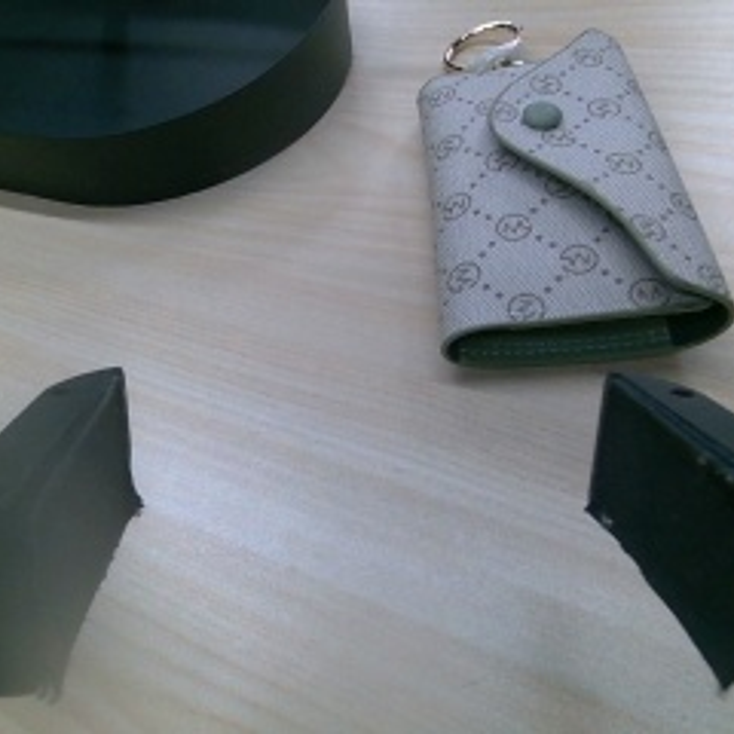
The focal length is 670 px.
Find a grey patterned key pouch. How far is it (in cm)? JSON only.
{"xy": [579, 273], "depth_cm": 15.6}
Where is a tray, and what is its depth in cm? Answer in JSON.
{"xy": [71, 99], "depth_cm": 27.8}
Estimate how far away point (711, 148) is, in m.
0.20
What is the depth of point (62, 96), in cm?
28.0
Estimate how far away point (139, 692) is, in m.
0.14
